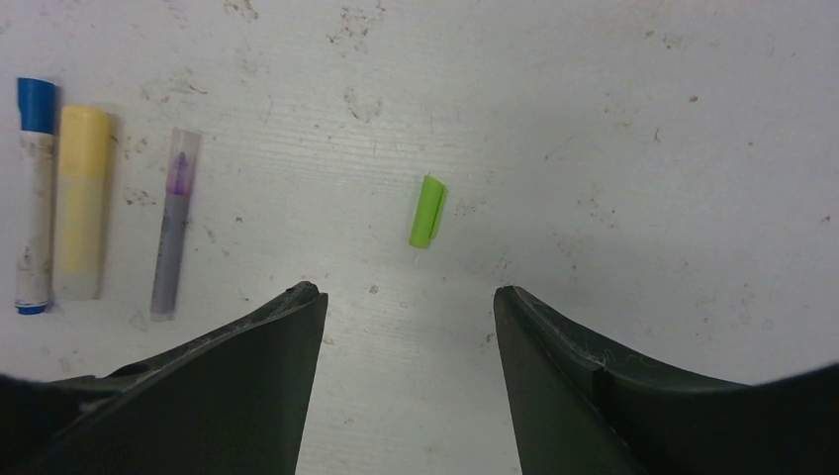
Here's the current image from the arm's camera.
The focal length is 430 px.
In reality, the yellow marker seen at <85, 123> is 0.027 metres wide.
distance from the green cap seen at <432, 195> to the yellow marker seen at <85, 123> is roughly 0.208 metres
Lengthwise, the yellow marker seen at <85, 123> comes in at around 0.120 metres.
